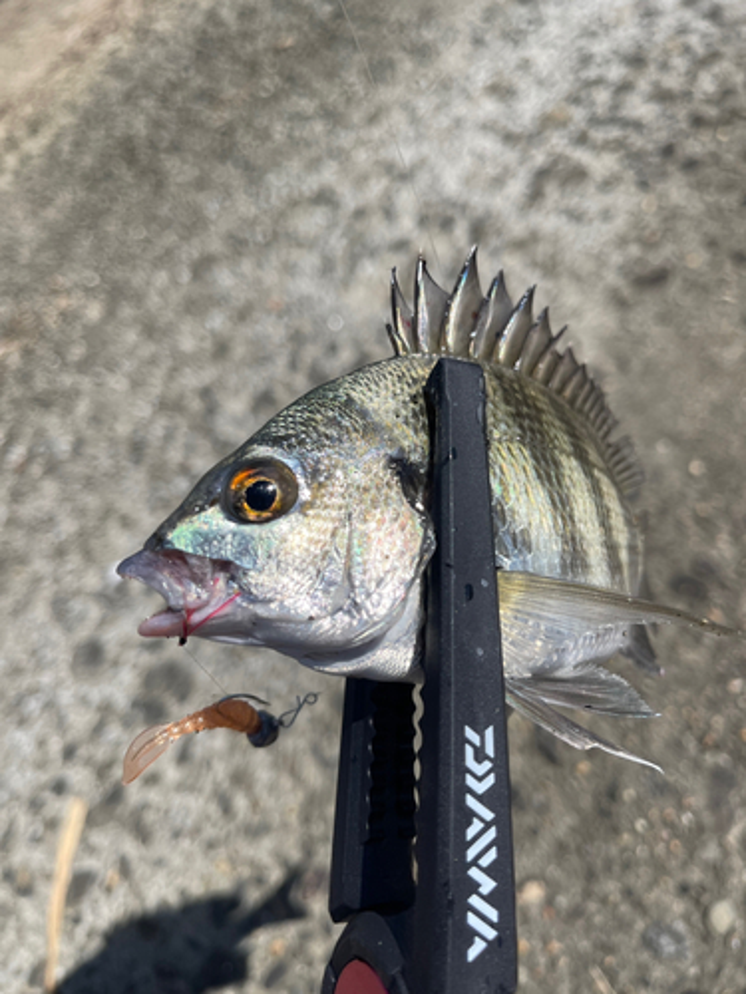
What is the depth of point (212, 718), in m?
0.274
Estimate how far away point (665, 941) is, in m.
0.376
